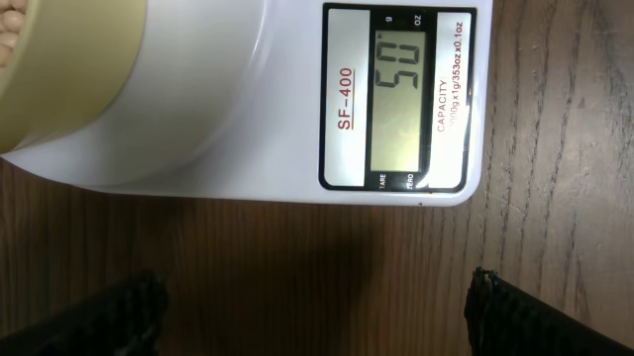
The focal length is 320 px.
The pale yellow bowl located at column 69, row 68: offset from the fingertips, in the hand frame?
(A) right: 6.1 cm, up: 6.2 cm, forward: 1.2 cm
(B) right: 6.1 cm, down: 6.2 cm, forward: 1.2 cm
(C) left: 6.1 cm, up: 6.2 cm, forward: 1.2 cm
(D) left: 6.1 cm, down: 6.2 cm, forward: 1.2 cm
(C)
The white scale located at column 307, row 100: offset from the fingertips, in the hand frame?
(A) left: 0.3 cm, up: 4.6 cm, forward: 5.0 cm
(B) left: 0.3 cm, down: 4.6 cm, forward: 5.0 cm
(A)
